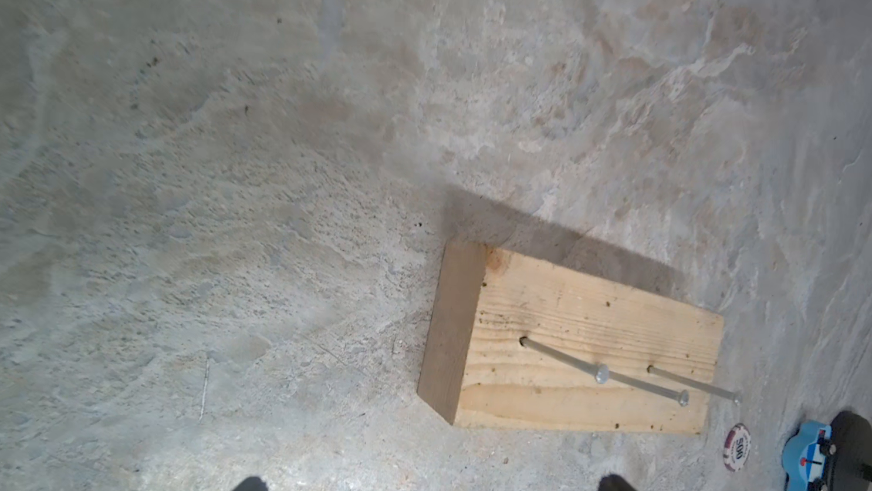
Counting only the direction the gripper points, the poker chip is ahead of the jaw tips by 7 inches.
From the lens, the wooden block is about 7 inches away.
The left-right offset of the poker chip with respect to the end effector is 11 inches to the right.
